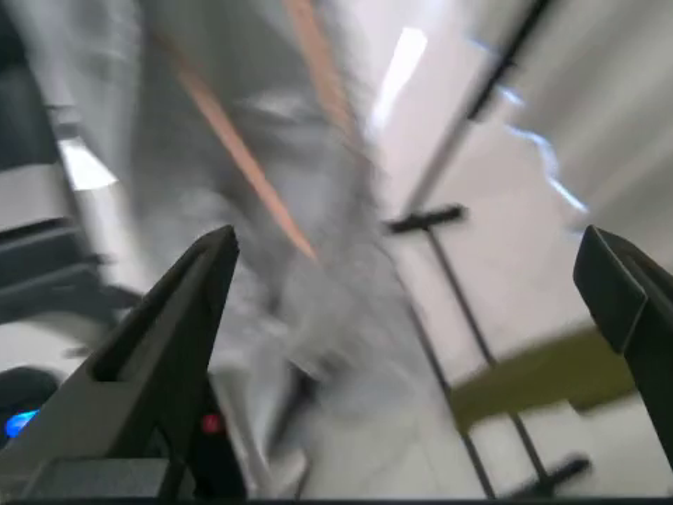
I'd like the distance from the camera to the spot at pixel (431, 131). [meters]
1.448
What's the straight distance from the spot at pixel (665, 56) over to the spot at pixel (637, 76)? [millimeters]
85
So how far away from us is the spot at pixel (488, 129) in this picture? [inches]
58.7
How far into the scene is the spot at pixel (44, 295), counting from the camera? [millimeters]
362
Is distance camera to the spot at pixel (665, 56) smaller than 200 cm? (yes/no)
yes
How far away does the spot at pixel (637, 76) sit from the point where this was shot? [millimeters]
1118
